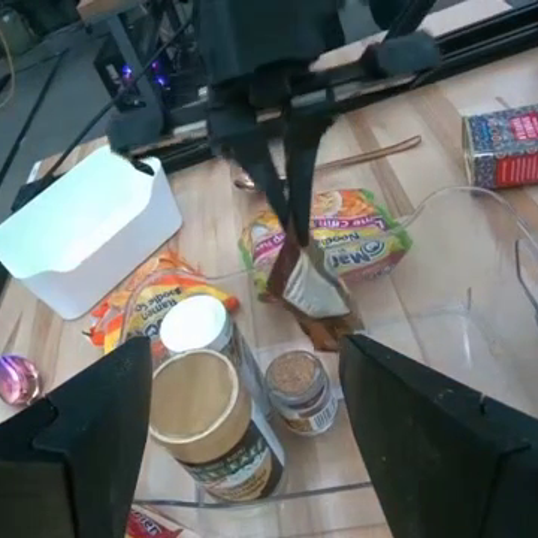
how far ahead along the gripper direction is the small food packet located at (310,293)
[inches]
6.1 in

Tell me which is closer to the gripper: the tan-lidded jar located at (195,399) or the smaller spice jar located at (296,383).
The tan-lidded jar

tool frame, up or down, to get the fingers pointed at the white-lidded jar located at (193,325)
Down

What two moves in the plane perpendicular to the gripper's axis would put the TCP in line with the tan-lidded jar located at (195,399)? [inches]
0.7 in left and 3.9 in down

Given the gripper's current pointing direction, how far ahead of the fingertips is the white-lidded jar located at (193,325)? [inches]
7.0 in

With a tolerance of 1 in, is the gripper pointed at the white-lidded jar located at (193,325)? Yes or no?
No

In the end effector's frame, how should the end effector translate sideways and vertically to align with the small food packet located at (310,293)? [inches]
1.8 in right and 1.9 in down

